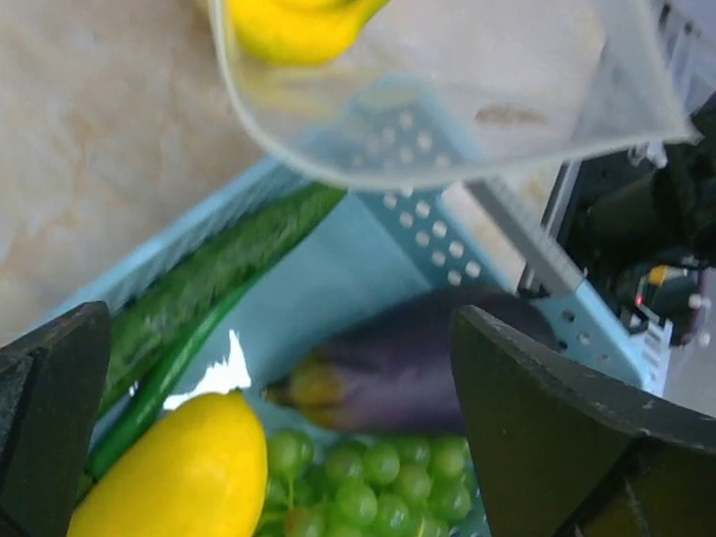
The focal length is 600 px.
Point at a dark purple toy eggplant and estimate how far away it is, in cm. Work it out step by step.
Location: (368, 385)
Edge pixels: (382, 312), (442, 432)
Size in the image = √((442 − 382)² + (432 − 312)²) = 134 px
Real size ≈ 6.2 cm
Distance from the camera = focal length × real size ÷ size in the image = 600 × 6.2 ÷ 134 = 27.8 cm
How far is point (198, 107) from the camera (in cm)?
34.6
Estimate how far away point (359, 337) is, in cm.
28.3
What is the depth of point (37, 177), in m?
0.30
